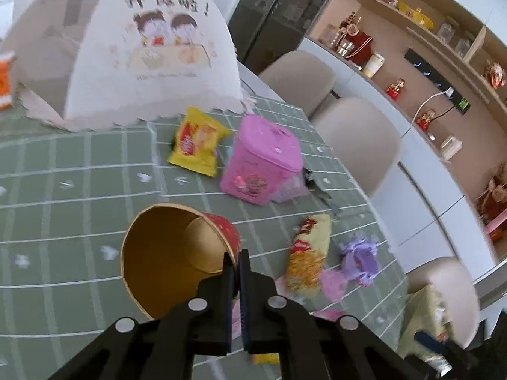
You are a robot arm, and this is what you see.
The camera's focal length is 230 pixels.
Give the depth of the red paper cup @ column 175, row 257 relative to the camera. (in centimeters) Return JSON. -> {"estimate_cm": 14.3}
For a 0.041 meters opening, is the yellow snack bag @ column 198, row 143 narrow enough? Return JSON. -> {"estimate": false}
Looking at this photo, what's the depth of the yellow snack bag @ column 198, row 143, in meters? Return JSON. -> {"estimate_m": 0.327}
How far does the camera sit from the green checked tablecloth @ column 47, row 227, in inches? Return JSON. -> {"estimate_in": 7.2}
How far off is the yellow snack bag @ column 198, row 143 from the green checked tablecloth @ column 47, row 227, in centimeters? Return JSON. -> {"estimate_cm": 23.2}
